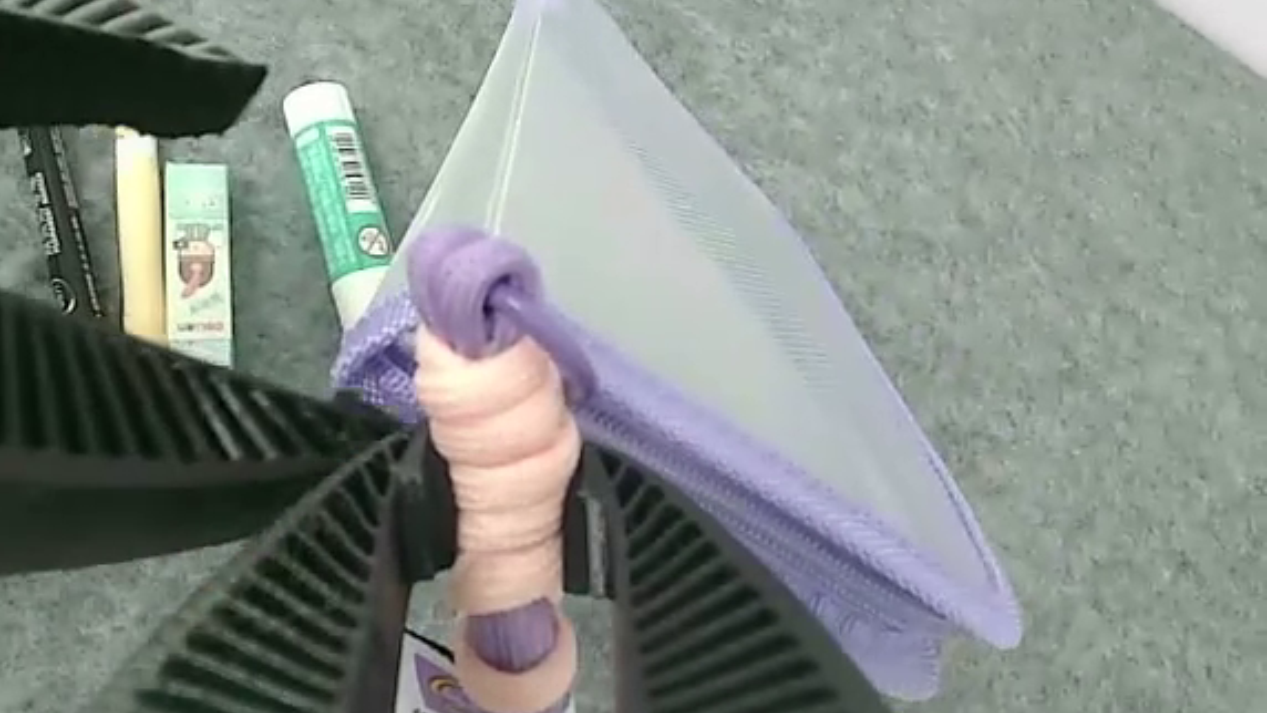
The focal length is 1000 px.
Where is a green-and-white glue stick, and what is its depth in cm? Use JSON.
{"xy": [340, 189], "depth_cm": 28.7}
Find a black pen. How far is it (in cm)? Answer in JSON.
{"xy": [60, 224], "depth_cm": 26.8}
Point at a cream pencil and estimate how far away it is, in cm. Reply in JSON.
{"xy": [136, 233], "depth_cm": 27.4}
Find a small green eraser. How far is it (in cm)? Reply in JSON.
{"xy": [198, 260], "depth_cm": 27.2}
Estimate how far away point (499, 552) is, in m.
0.110
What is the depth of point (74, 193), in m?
0.279
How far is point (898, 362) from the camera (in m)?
0.350
